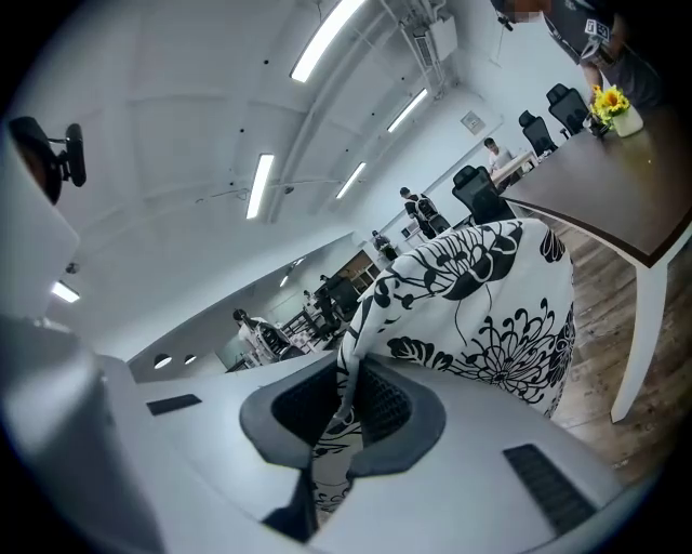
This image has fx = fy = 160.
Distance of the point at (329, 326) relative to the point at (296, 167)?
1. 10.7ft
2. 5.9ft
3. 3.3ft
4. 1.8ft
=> 1. 10.7ft
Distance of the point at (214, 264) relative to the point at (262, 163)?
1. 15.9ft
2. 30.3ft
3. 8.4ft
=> 3. 8.4ft
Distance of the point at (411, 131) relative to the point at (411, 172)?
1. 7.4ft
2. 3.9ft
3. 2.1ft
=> 2. 3.9ft
